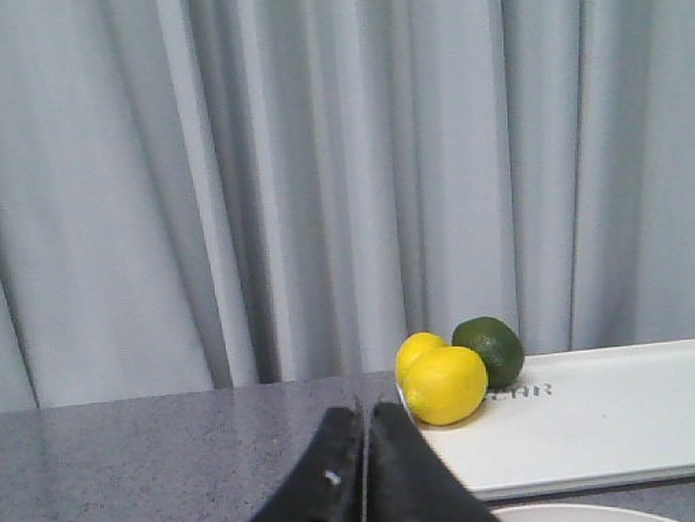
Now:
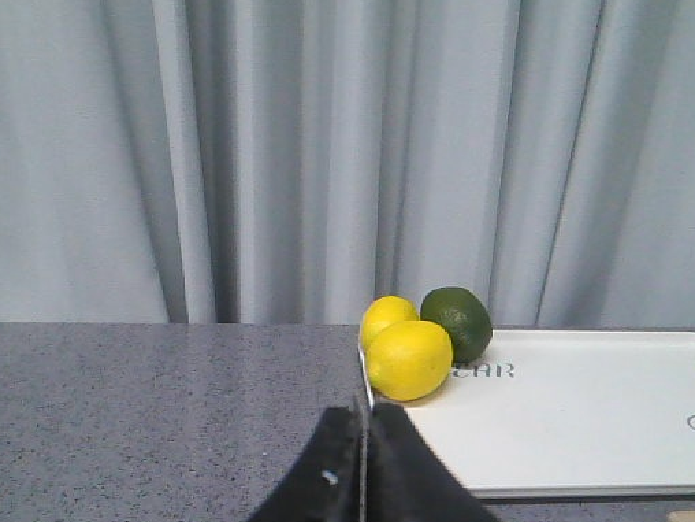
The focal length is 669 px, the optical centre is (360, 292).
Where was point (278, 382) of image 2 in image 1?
hidden
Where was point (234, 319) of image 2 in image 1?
[276, 379]
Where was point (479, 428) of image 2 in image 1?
[521, 438]
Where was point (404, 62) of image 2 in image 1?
[406, 120]
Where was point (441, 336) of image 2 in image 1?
[472, 356]
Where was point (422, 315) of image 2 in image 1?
[453, 345]
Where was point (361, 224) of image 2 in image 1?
[386, 272]
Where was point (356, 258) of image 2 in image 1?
[385, 305]
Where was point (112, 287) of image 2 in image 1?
[160, 360]
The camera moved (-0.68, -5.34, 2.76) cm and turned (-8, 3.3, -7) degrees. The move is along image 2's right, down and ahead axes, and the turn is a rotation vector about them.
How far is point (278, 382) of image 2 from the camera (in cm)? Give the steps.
Match in image 1: hidden, so can't triangulate
Depth ≈ 59.7 cm
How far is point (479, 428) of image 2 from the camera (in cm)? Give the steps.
Match in image 1: (521, 438)
Lens distortion: small
With the camera's turn undone = (521, 438) rotated by (8, -3.3, 7) degrees = (465, 357)
Shift in y = 357 − 428 = -71 px
Pixels from centre = 357 − 292 = 65 px
Depth = (focal length × move down − pixels from centre × move ahead) / shift = (669 × (-5.34) − 65 × 2.76) / (-71) = (-3572.46 − 179.4) / (-71) = -3751.86 / (-71) = 52.8 cm
